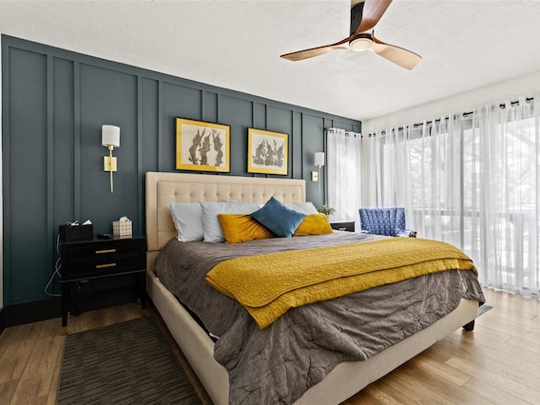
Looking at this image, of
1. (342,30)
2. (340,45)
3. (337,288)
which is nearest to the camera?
(337,288)

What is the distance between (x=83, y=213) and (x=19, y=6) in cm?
178

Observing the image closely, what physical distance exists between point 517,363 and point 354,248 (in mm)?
1329

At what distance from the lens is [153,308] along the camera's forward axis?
305 centimetres

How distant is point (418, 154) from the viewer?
4446 millimetres

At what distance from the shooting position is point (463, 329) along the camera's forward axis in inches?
96.8

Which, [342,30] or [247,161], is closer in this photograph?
[342,30]

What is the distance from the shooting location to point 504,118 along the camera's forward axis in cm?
349

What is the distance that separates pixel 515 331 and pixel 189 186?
348 cm

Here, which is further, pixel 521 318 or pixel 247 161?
pixel 247 161

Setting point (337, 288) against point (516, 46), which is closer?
point (337, 288)

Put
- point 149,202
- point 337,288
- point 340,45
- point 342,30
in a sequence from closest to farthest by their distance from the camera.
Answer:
point 337,288 → point 340,45 → point 342,30 → point 149,202

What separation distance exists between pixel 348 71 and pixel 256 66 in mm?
1067

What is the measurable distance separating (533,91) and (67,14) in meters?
4.78

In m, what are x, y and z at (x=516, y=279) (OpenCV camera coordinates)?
(2.94, 0.91, 3.36)

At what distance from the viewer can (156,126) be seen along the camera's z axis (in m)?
3.41

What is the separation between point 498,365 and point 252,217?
2.32 meters

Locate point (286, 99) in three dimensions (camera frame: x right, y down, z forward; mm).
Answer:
(251, -1526, 4276)

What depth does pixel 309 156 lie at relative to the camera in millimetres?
4752

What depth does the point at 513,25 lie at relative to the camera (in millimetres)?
2391

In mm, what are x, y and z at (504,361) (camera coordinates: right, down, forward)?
(1631, 1107, 1963)

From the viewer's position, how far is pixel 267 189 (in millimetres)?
4069

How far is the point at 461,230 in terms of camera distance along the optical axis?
3.92m
